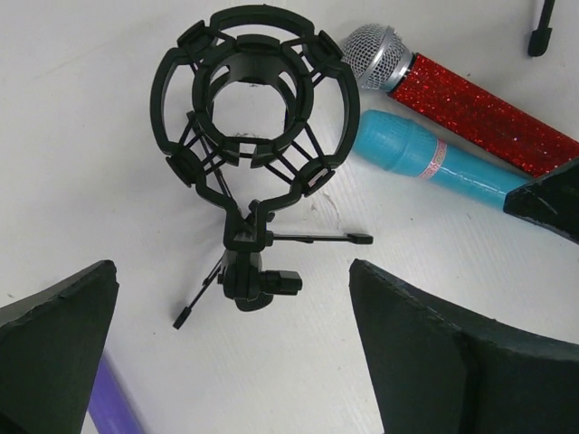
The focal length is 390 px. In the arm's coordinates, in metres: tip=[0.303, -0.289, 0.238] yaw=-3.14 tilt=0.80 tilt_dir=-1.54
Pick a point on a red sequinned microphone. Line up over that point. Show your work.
Red sequinned microphone: at (395, 71)
Where the gripper would land: (238, 255)
Error right in the image ≈ 0.117 m
Error up in the image ≈ 0.124 m
Image right, in the arm's axes = (cos(yaw), sin(yaw)) = (cos(-3.14), sin(-3.14)) = (-1.000, -0.002)
Image up, in the arm's axes = (-sin(yaw), cos(yaw)) = (0.002, -1.000)
Move = error right × image right + error up × image up = 0.117 × (-1.000, -0.002) + 0.124 × (0.002, -1.000) = (-0.117, -0.124) m
New position = tip + move = (0.303, -0.289) + (-0.117, -0.124) = (0.186, -0.413) m
Length of the move = √((-0.117)² + (-0.124)²) = 0.170 m
Lined up before the move (within 0.02 m)? 0.170 ≥ 0.02, so no
